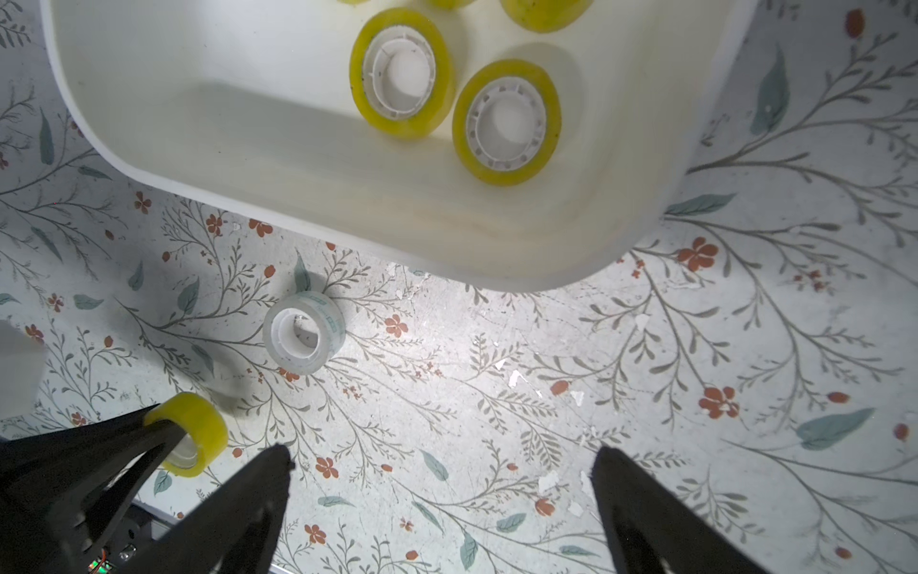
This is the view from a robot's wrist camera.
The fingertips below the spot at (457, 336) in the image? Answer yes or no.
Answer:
Yes.
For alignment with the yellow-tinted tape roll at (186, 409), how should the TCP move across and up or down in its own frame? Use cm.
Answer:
In the gripper's frame, pointing the fingers straight at the yellow-tinted tape roll at (186, 409) calls for a shift of 16.8cm to the left and 7.3cm down.
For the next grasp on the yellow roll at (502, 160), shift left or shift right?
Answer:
Relative to my fingers, the yellow roll at (502, 160) is on my right.
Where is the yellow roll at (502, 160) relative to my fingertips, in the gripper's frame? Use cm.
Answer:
The TCP reaches the yellow roll at (502, 160) after a tool-frame translation of 2.5cm to the right, 6.8cm up and 9.7cm forward.
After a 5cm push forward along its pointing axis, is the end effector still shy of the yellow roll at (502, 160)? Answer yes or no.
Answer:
Yes
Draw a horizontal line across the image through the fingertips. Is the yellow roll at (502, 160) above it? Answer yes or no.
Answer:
Yes.
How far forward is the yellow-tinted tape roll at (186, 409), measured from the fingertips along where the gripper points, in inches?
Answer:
Only counting the approach direction, the yellow-tinted tape roll at (186, 409) is forward of the fingertip plane by 3.4in.
